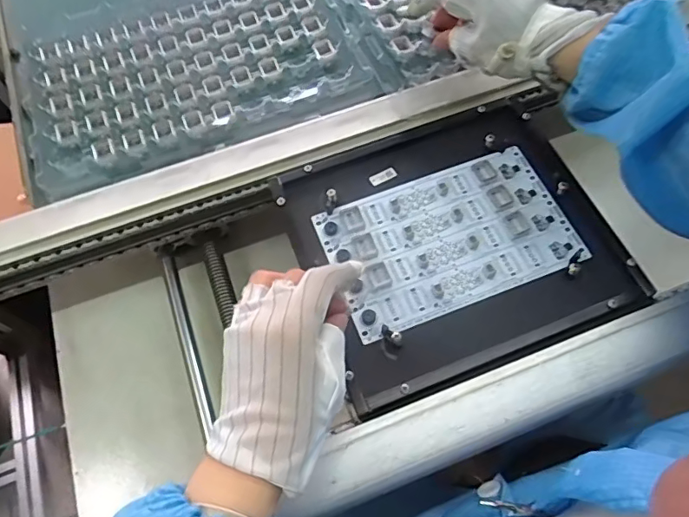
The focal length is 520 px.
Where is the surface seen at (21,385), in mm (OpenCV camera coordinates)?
(-663, 261, 1058)

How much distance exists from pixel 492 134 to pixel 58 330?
48.4 cm

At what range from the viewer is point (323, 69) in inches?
20.82

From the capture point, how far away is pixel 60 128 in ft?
1.673

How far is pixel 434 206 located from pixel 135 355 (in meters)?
0.335

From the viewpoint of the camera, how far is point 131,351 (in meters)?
0.529

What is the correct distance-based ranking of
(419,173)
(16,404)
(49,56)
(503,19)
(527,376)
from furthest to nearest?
(16,404) > (49,56) > (419,173) > (503,19) > (527,376)

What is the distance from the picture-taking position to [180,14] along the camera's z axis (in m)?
0.558

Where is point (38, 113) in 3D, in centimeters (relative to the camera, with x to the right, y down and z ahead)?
(-30.0, -14.3, 50.6)

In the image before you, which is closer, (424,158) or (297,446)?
(297,446)

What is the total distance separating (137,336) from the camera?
53.3 centimetres

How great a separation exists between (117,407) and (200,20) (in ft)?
1.355

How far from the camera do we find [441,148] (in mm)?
494

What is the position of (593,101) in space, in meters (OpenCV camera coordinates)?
(0.195, -0.123, 0.404)

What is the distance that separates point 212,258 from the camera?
0.536 m

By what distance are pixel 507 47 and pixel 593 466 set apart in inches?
12.53

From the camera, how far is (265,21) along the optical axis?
555 mm

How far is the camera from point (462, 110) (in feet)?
1.688

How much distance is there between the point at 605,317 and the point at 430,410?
15.9 centimetres

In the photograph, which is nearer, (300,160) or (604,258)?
(604,258)

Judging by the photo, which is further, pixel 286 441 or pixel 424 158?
pixel 424 158

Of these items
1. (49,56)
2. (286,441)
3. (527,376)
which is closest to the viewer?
(286,441)

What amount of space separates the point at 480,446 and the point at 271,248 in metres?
0.307
